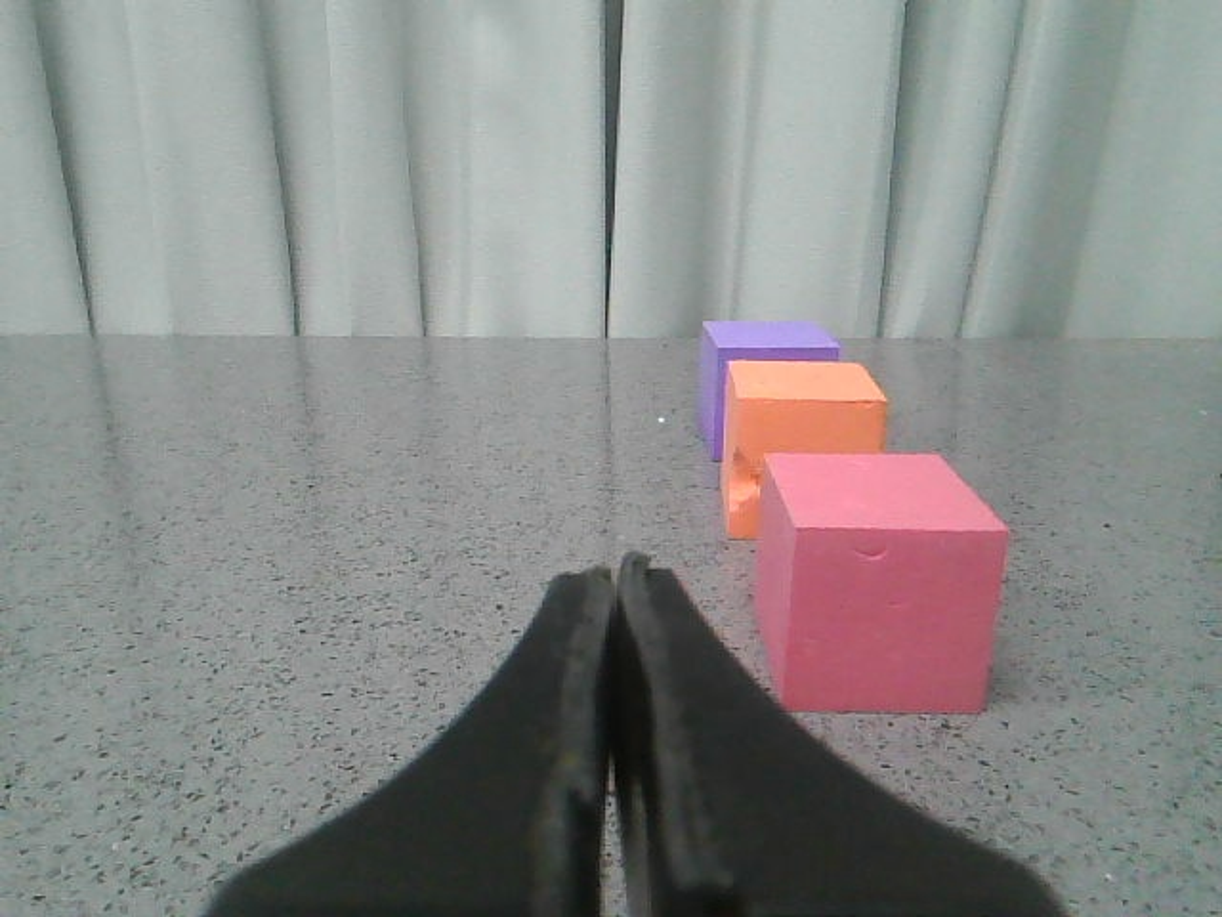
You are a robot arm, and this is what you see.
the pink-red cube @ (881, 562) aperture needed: 3.0 inches
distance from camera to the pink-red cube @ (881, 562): 10.4 inches
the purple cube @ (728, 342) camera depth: 18.3 inches
